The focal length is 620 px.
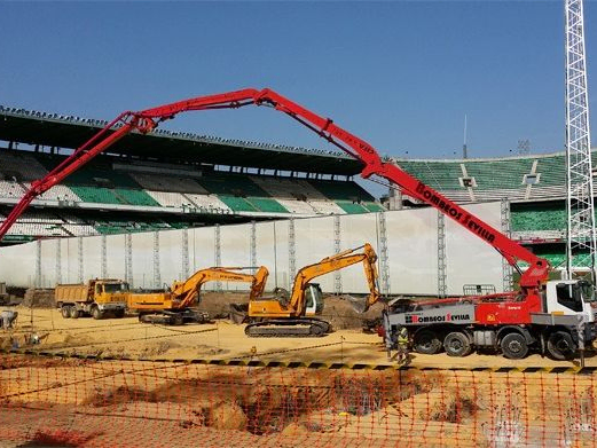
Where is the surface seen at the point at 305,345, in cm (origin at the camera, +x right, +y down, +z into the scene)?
(25, 429, 2186)

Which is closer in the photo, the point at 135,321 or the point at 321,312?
the point at 321,312

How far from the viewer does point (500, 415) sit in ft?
40.4

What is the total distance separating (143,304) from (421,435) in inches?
890

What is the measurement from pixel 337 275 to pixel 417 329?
11919 mm

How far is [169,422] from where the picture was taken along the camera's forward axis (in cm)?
1063

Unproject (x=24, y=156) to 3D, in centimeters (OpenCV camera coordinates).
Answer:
(-2821, -697, 6459)

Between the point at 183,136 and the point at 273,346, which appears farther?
the point at 183,136

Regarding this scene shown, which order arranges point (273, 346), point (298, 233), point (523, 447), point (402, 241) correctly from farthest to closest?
point (298, 233) > point (402, 241) > point (273, 346) > point (523, 447)

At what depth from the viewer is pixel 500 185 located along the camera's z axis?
70300 millimetres

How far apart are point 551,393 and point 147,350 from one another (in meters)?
13.6

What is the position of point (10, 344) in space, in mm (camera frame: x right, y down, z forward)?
(-10319, 4320, 22510)

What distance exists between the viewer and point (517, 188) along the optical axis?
6801 cm

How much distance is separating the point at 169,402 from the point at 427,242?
17078 millimetres

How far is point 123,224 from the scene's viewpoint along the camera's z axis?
208 feet

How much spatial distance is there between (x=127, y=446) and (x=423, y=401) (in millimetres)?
6369

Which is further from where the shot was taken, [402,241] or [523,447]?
[402,241]

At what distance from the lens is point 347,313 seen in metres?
28.1

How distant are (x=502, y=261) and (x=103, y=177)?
5115 cm

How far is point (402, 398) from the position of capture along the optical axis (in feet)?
46.5

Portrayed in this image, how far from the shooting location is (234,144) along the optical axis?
6867 centimetres

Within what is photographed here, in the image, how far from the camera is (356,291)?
3009 cm

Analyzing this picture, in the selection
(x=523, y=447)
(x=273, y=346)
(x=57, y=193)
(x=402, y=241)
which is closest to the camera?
(x=523, y=447)
